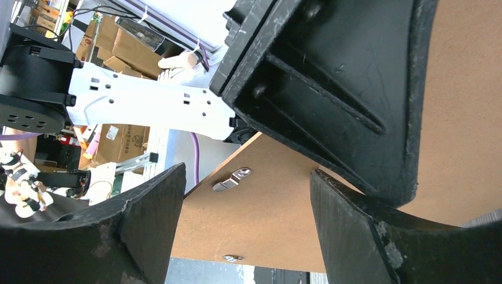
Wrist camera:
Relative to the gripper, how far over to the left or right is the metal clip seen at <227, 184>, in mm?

left 11

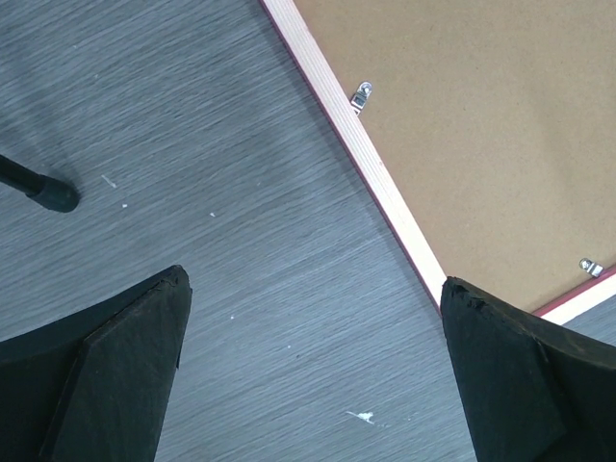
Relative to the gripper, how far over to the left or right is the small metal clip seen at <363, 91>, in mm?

right 27

